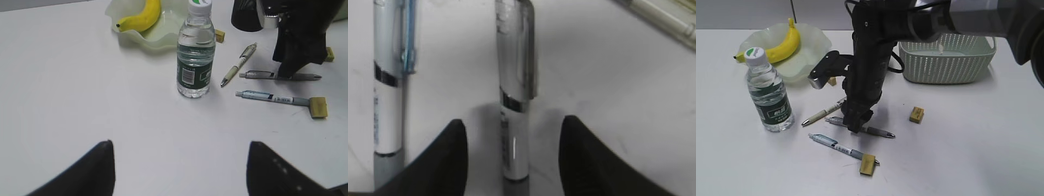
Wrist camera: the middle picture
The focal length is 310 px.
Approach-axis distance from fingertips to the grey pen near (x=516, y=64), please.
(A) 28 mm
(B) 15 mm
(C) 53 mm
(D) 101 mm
B
